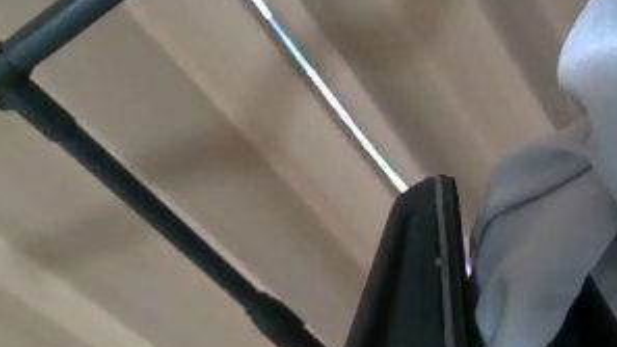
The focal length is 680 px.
1. What's the depth of the spot at pixel (441, 127) in this frame (cm)? Format: JSON
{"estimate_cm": 77.6}
2. So how far away from us is the spot at pixel (19, 156) in this picture (cm)? Format: JSON
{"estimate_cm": 73.0}
3. Checking: how far is the spot at pixel (19, 156) from the spot at pixel (279, 192) (cm)? Format: JSON
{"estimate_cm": 26.1}
4. Which is at less depth: the spot at pixel (71, 341) or the spot at pixel (374, 63)? Format: JSON
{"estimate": "spot at pixel (374, 63)"}
5. Say the depth of the spot at pixel (279, 192). I need it in cm. Format: JSON
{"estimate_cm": 79.1}
6. How far back from the lens is the spot at pixel (59, 227) (cm)? Format: JSON
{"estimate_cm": 78.1}
7. camera to the spot at pixel (339, 25) distance pls
I need it in cm. Format: JSON
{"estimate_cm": 69.6}
